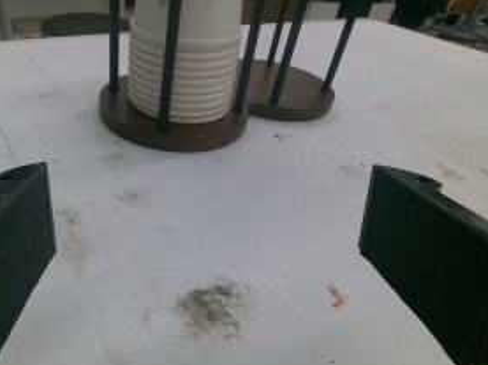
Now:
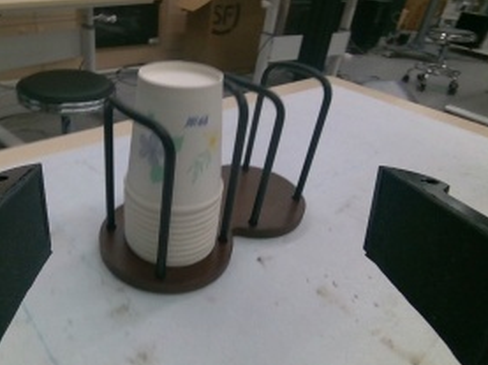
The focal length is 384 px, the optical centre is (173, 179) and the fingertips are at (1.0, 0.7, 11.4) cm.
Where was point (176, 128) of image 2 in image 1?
out of view
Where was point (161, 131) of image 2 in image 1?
out of view
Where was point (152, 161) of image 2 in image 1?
out of view
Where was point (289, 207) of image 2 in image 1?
[316, 96]
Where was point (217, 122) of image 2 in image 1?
out of view
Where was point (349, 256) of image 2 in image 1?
[381, 145]
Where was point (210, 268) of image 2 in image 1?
[221, 130]
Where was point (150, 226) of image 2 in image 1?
[153, 67]
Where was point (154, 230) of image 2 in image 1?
[157, 71]
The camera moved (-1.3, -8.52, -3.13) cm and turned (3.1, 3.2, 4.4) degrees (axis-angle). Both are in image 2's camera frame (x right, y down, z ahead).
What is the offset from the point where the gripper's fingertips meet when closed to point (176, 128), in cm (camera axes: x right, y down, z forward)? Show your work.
Same point in image 1: out of view, so can't triangulate
Estimated depth ≈ 22.8 cm
Right of the camera = (x − centre x) × depth / focal length = (176 − 173) × 22.8 / 384 = 0.2 cm
Down from the camera = (y − centre y) × depth / focal length = (128 − 179) × 22.8 / 384 = -3.0 cm
Offset = (right, down, depth) − fingertips = (0.2, -3.0, 22.8) − (1.0, 0.7, 11.4) = (-0.8, -3.7, 11.4) cm
Between the fingers? no
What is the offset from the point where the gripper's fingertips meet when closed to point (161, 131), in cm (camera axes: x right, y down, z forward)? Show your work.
Same point in image 1: out of view, so can't triangulate
Estimated depth ≈ 21.0 cm
Right of the camera = (x − centre x) × depth / focal length = (161 − 173) × 21.0 / 384 = -0.7 cm
Down from the camera = (y − centre y) × depth / focal length = (131 − 179) × 21.0 / 384 = -2.6 cm
Offset = (right, down, depth) − fingertips = (-0.7, -2.6, 21.0) − (1.0, 0.7, 11.4) = (-1.7, -3.3, 9.6) cm
Between the fingers? no
